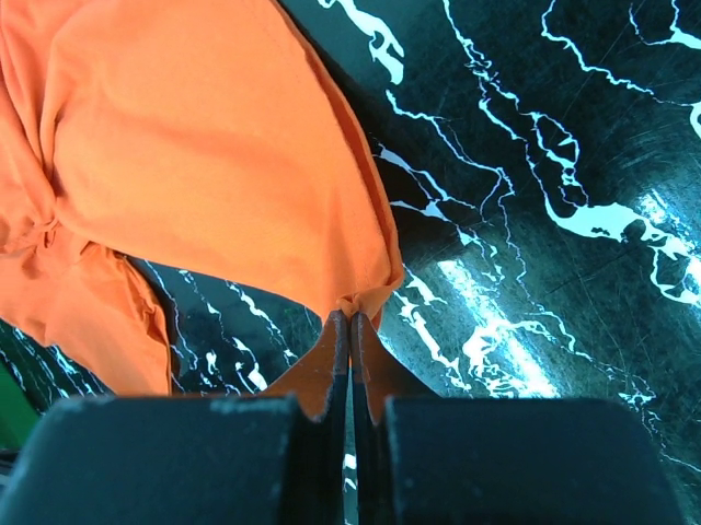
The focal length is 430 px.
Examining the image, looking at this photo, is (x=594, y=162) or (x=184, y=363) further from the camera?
(x=184, y=363)

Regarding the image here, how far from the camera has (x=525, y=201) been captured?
0.183 metres

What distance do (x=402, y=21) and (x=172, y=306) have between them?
0.266 meters

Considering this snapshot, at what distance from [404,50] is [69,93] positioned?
24.8 cm

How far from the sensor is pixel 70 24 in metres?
0.266

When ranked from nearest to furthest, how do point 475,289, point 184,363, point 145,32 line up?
point 475,289 → point 145,32 → point 184,363

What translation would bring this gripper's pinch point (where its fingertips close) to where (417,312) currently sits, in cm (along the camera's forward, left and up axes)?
(7.9, -3.5, -0.5)

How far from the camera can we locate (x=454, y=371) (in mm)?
229

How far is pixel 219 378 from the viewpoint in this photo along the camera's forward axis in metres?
0.339

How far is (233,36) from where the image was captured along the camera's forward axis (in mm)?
223

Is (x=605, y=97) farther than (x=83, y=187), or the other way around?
(x=83, y=187)

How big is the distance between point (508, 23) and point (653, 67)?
0.054 meters

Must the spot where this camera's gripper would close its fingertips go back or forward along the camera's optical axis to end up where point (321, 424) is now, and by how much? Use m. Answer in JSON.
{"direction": "back", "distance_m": 0.107}

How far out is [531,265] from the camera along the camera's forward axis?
0.191 m

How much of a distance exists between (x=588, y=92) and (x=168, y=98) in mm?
224

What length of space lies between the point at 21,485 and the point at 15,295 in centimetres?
49.6

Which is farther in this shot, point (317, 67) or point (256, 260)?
point (256, 260)

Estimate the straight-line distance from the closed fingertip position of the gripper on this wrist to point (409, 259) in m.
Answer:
0.081

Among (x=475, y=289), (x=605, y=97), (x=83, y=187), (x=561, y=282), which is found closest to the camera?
(x=605, y=97)

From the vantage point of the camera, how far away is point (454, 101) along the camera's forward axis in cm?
18.5

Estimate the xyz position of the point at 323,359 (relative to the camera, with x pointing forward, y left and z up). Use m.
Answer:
(0.101, 0.007, -0.022)

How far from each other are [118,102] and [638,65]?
0.940 ft

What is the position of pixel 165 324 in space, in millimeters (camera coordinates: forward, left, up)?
(351, 155, -47)

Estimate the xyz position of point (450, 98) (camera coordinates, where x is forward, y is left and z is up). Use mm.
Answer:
(185, -42, 73)

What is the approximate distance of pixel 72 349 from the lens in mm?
434

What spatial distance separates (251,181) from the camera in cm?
24.3

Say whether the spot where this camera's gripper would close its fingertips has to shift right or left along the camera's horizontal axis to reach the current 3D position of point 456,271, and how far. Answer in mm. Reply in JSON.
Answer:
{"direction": "right", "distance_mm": 51}
